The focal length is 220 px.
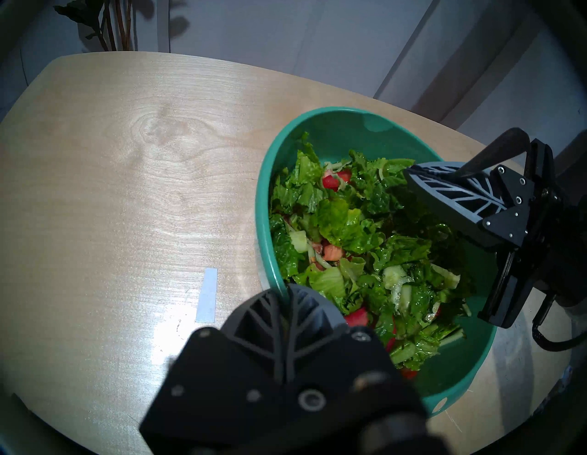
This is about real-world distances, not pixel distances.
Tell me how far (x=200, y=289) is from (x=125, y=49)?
1.389 meters

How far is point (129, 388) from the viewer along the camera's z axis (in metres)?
0.133

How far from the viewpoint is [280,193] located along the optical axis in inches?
6.83

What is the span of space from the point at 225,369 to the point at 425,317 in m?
0.176

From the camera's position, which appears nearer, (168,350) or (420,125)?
(168,350)

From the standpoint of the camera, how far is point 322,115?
180 millimetres

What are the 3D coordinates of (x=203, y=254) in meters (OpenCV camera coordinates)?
(-0.074, 0.025, 0.192)

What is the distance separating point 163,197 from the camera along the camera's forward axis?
20.5cm

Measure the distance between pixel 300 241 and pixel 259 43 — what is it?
4.948 ft

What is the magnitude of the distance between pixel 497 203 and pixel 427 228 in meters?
0.073

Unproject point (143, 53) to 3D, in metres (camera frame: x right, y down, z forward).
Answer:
(-0.231, -0.274, 0.292)

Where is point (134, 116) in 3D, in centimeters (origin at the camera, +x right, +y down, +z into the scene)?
(-18.2, -12.9, 23.6)

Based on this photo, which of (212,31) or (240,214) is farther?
(212,31)

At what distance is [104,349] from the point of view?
13.8cm

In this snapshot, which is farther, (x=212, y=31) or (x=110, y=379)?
(x=212, y=31)

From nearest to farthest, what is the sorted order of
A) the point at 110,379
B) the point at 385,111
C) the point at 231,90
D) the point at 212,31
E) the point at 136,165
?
the point at 110,379 < the point at 136,165 < the point at 231,90 < the point at 385,111 < the point at 212,31

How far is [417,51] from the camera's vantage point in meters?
1.193

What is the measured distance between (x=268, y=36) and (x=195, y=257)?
148.1cm

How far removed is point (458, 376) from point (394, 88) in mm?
1807

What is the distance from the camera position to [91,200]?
18.3 centimetres

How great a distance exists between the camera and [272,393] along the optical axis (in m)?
0.053

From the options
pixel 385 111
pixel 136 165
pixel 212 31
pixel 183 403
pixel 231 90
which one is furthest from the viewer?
pixel 212 31

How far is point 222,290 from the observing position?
18.3 centimetres
